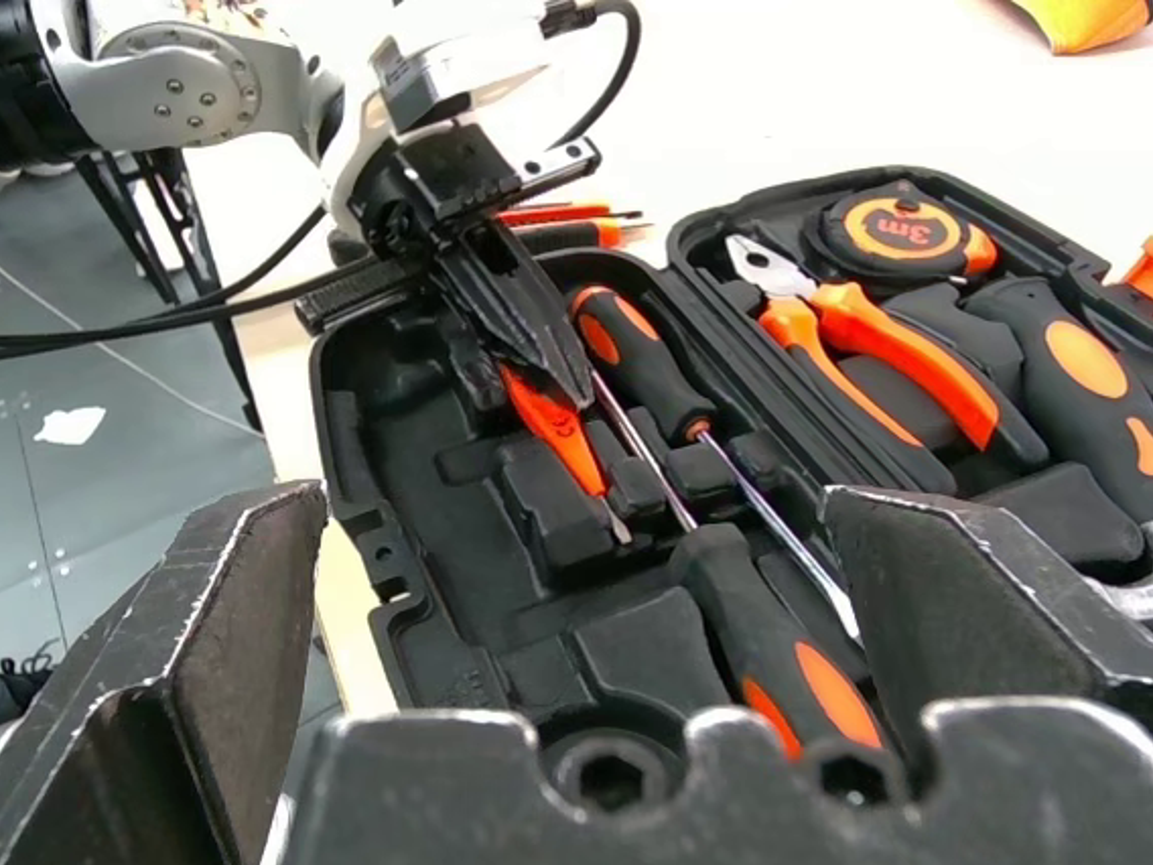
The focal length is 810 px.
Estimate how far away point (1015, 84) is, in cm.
46.1
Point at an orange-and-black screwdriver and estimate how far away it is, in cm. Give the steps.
Location: (1097, 415)
Endpoints: (1041, 432), (1129, 369)
Size in the image = √((1129 - 1041)² + (432 - 369)²) = 108 px
Real size ≈ 3.5 cm
Distance from the camera = focal length · real size / size in the image = 810 · 3.5 / 108 = 26.2 cm
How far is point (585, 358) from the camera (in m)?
0.28
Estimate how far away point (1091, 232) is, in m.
0.35
